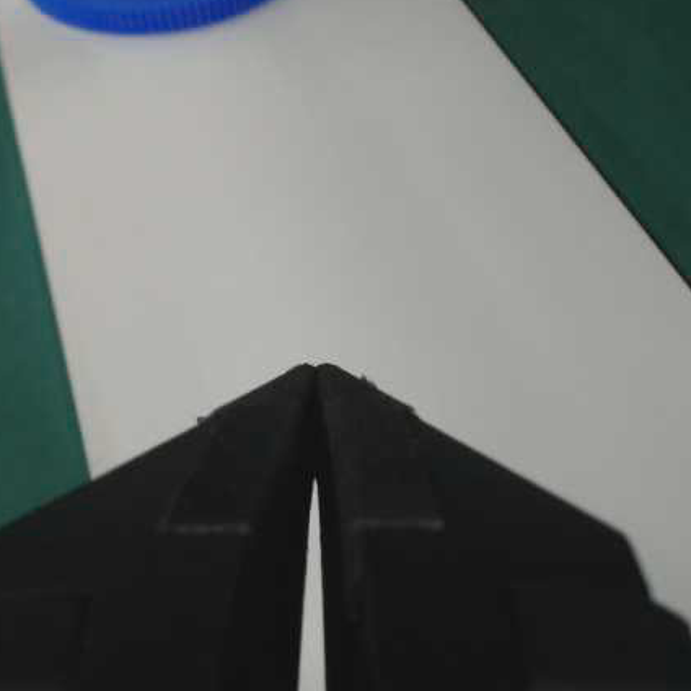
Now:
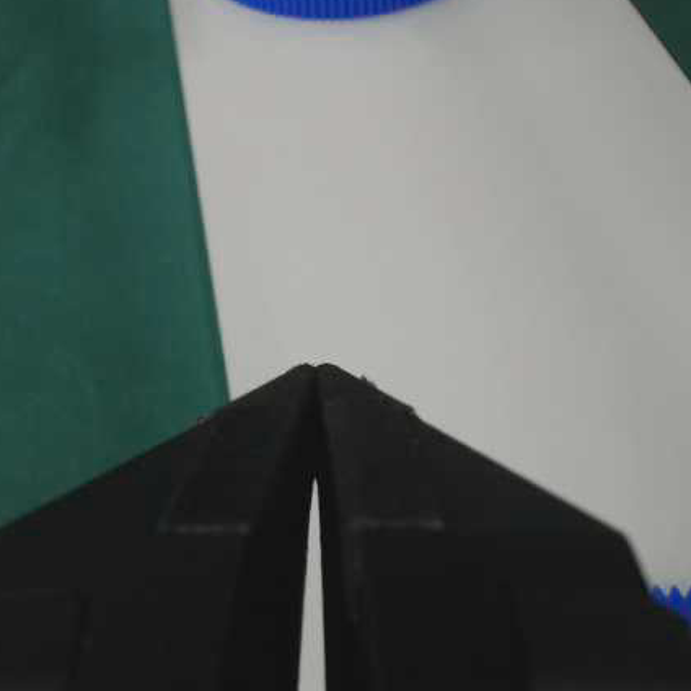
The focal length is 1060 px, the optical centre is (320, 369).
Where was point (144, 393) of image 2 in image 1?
out of view
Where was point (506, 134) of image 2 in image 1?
[346, 139]
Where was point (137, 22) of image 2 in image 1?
out of view
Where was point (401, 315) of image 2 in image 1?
[254, 338]
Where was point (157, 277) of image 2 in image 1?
[2, 324]
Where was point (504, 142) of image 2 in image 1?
[345, 148]
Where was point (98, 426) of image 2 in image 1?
out of view
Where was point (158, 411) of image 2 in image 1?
[13, 466]
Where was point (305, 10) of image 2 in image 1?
[135, 28]
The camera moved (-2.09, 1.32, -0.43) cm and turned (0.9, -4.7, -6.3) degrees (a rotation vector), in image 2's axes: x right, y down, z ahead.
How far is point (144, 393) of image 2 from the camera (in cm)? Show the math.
Match in image 1: out of view, so can't triangulate
Depth ≈ 36.6 cm
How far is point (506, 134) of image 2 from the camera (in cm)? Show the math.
Match in image 1: (346, 139)
Lens distortion: small
Corrected for the turn = (346, 139) rotated by (-0.9, 4.7, 6.3) degrees = (457, 164)
Shift in x = 457 - 506 = -49 px
Pixels from centre = 457 - 320 = 137 px
Depth = (focal length × move right - pixels from centre × move ahead) / shift = (1060 × (-2.09) - 137 × (-0.43)) / (-49) = (-2215.4 - (-58.91)) / (-49) = -2156.49 / (-49) = 44.0 cm
